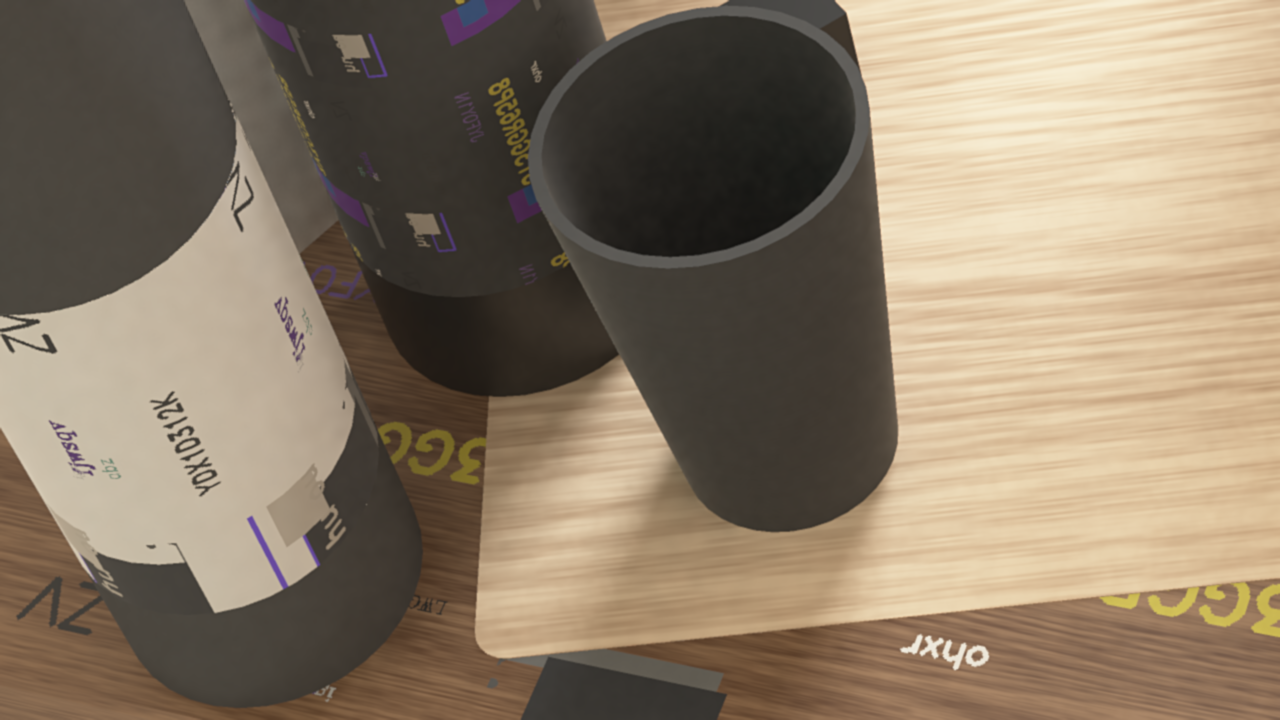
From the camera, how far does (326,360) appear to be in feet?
2.519

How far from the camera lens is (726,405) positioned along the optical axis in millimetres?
767

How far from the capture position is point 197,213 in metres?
0.704

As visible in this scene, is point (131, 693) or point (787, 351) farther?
point (131, 693)

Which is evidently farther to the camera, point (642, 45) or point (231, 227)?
point (642, 45)

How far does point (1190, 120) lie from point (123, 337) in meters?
0.296

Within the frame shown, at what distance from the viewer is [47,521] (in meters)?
0.865

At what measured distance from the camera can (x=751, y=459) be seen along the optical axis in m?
0.786

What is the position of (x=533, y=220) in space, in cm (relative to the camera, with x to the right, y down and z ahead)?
(-2.5, -3.3, 81.1)

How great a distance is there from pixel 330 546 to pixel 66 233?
13.0 centimetres

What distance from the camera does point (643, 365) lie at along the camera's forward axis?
766mm

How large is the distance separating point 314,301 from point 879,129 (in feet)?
0.611

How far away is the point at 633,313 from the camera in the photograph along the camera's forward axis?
2.440 feet

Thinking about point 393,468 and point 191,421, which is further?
point 393,468

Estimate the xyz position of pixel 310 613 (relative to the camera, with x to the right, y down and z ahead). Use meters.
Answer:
(-0.076, 0.059, 0.794)

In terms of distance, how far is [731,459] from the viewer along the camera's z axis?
788 mm

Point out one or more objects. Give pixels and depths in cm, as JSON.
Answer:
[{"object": "cup", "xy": [761, 315], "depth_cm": 73.8}]

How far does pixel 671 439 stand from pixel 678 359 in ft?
0.157
